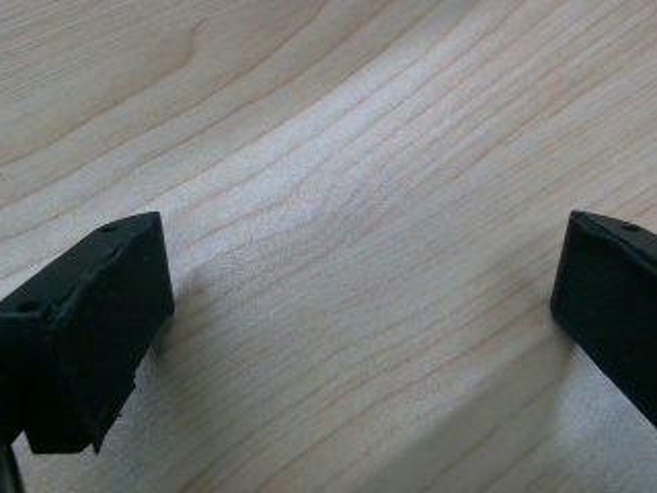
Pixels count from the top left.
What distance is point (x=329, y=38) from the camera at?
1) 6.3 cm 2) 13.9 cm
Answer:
2
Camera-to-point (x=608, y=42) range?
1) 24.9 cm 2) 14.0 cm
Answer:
2
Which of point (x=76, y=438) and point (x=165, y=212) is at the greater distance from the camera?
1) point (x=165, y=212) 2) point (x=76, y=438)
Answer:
1
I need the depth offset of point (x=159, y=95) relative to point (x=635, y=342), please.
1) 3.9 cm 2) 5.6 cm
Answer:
2
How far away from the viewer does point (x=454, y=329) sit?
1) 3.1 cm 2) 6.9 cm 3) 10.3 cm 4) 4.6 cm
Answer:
3
